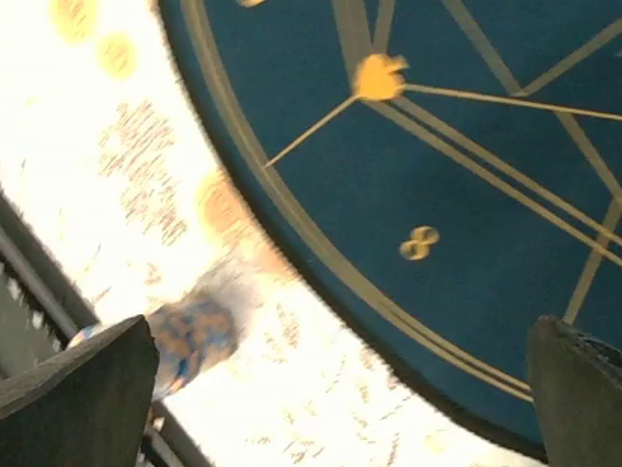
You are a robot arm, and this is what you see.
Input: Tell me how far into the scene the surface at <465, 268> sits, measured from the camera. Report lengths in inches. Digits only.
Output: 11.7
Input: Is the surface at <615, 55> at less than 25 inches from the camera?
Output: Yes.
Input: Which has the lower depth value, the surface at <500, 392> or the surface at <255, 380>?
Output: surface at <500, 392>
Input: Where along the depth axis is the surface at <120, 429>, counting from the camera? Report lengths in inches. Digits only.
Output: 5.0
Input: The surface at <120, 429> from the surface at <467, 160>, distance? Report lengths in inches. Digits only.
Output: 8.3
